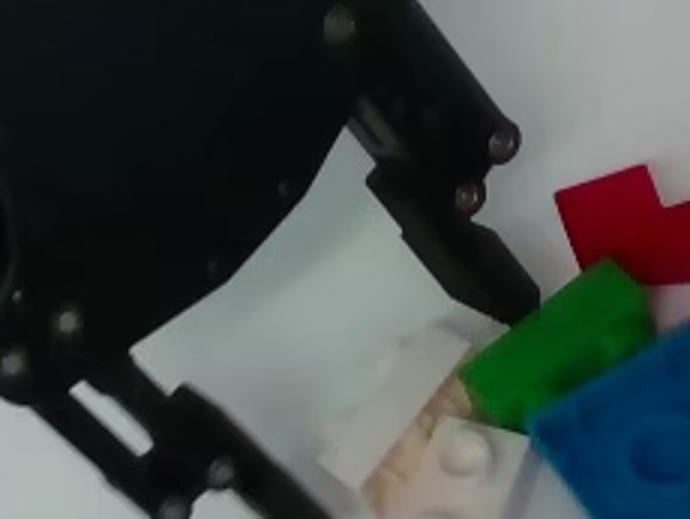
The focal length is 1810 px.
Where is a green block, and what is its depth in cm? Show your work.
Position in the image: (595, 319)
Opposite edges: (475, 405), (641, 292)
Span in pixels = √((641 − 475)² + (405 − 292)²) = 201 px
True span ≈ 3.2 cm
Distance from the camera = focal length × true span ÷ span in pixels = 1810 × 3.2 ÷ 201 = 28.8 cm
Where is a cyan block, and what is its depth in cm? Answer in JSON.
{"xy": [670, 451], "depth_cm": 28.0}
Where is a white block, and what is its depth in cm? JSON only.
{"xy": [451, 514], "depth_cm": 29.5}
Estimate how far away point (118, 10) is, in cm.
22.1
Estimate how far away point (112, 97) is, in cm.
22.5
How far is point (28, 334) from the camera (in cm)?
23.7
